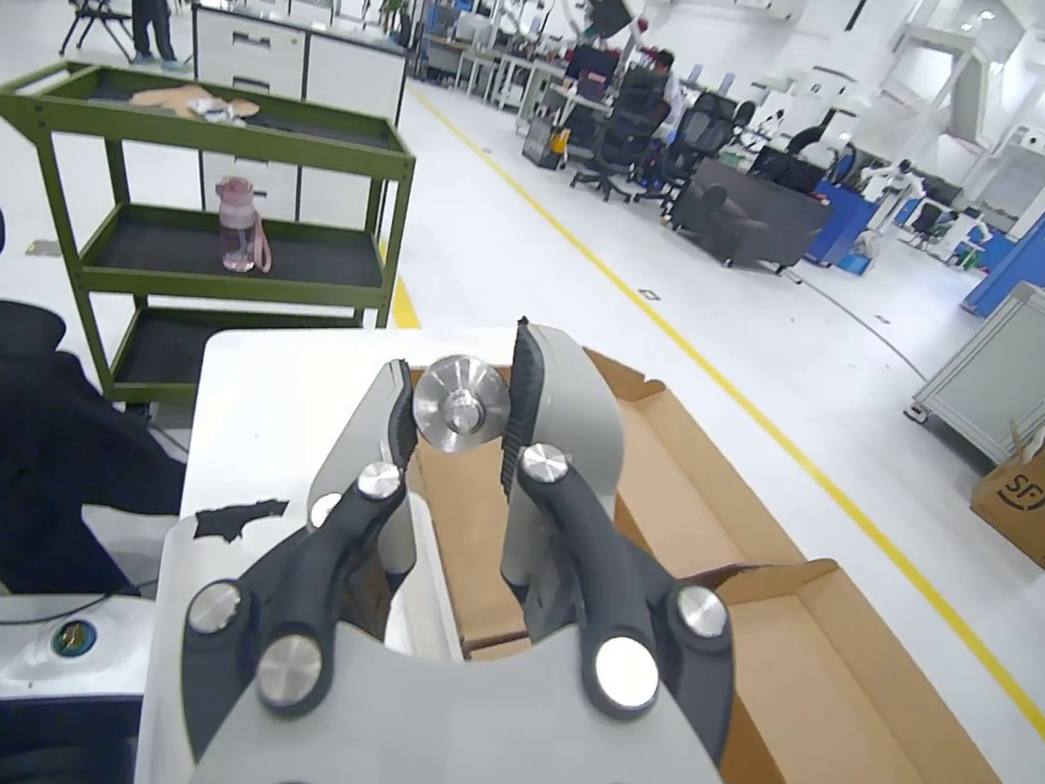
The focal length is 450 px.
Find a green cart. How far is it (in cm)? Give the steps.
Location: (144, 251)
Edges: (62, 255), (394, 128)
Size in pixels = √((394 − 62)² + (255 − 128)²) = 355 px
Real size ≈ 73.0 cm
Depth = focal length × real size / size in pixels = 450 × 73.0 / 355 = 92.5 cm
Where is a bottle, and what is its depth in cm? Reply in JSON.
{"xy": [236, 210], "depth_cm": 98.8}
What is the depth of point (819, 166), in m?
2.923
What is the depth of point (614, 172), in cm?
389.9
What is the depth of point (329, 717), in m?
0.052
